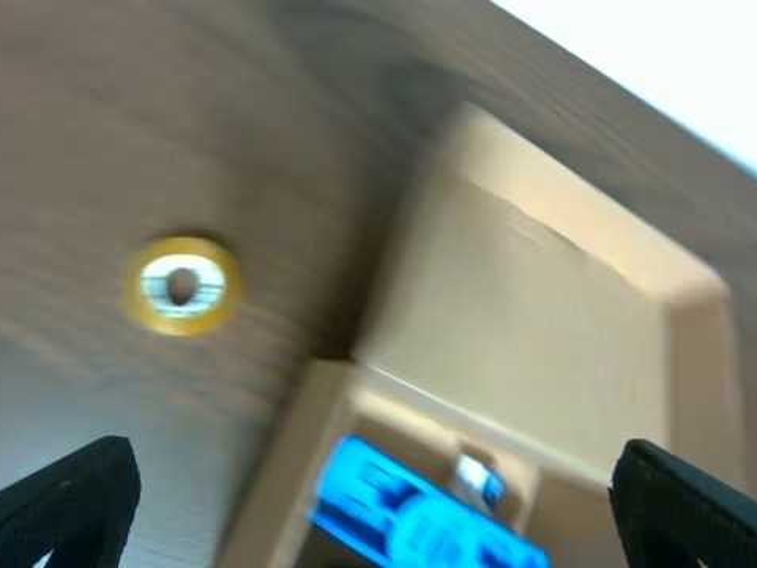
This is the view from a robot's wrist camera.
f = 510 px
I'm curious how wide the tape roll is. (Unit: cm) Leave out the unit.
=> 6.4
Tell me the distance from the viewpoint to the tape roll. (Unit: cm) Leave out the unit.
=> 28.1
